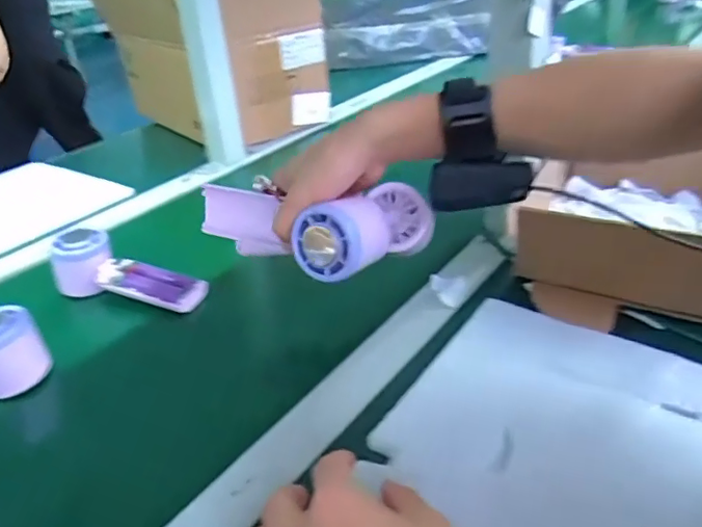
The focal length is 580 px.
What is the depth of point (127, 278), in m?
0.553
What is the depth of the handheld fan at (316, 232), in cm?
45.3
